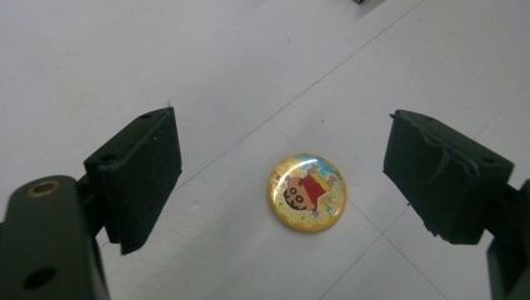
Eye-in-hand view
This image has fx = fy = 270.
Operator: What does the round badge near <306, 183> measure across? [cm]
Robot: 4.2 cm.
